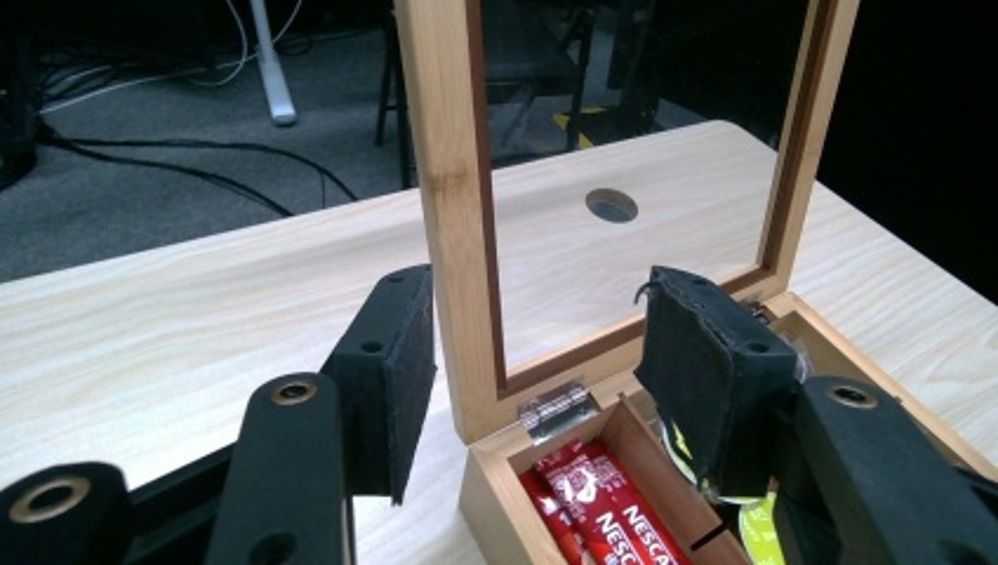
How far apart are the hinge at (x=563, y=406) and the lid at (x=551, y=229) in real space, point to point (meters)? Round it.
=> That's roughly 0.09 meters.
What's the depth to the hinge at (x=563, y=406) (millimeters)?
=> Approximately 244 millimeters.
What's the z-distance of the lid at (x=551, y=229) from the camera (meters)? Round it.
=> Somewhere near 0.22 meters.
